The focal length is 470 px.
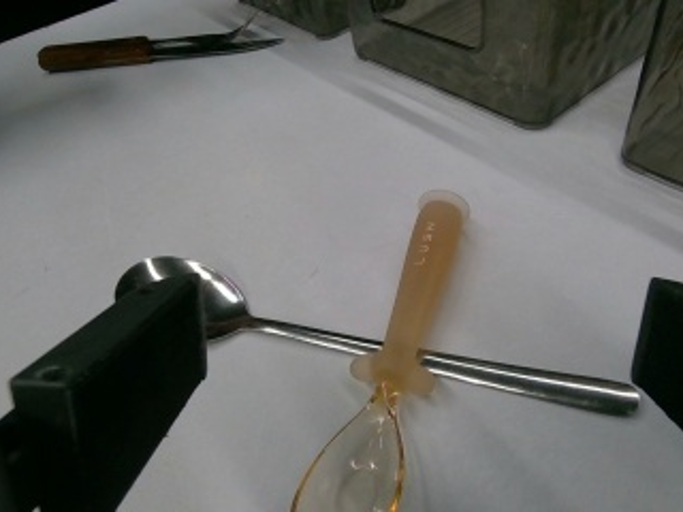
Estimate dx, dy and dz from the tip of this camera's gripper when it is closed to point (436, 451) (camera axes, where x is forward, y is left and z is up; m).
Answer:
(0.022, -0.012, -0.050)

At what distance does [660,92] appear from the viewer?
166 mm

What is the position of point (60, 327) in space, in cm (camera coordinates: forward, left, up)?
(20.1, 11.7, -3.0)

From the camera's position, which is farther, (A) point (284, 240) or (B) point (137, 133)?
(B) point (137, 133)

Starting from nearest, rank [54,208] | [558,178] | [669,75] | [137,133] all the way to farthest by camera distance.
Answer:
[669,75] → [558,178] → [54,208] → [137,133]

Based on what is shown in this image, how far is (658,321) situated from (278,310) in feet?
0.436

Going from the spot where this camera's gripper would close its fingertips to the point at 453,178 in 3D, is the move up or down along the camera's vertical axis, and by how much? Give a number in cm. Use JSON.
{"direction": "up", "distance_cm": 4.2}

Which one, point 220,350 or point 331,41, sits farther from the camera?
point 331,41

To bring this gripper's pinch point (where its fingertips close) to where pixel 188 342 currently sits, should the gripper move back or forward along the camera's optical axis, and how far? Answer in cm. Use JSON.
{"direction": "back", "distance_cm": 2.8}

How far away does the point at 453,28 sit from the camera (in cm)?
22.5

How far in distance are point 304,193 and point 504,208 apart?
0.307 feet

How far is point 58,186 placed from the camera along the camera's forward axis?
27.9 centimetres

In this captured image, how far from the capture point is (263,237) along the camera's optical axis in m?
0.211

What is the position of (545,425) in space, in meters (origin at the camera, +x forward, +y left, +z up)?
(0.131, -0.059, -0.049)

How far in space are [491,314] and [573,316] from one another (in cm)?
2.7

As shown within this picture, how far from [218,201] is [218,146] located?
1.99 inches

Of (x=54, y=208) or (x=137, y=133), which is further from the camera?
(x=137, y=133)

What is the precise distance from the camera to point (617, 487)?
0.116 m

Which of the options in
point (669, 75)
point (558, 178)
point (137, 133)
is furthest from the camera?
point (137, 133)

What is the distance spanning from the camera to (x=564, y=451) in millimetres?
125

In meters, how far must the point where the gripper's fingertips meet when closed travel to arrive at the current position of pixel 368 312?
0.062

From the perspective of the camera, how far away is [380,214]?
0.204 m

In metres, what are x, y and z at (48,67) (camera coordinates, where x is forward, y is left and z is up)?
(0.393, 0.239, 0.155)

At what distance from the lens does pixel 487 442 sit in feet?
0.432

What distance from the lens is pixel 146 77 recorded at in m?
0.358

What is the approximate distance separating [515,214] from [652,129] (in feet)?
0.203

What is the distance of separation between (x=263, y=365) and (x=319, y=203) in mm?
84
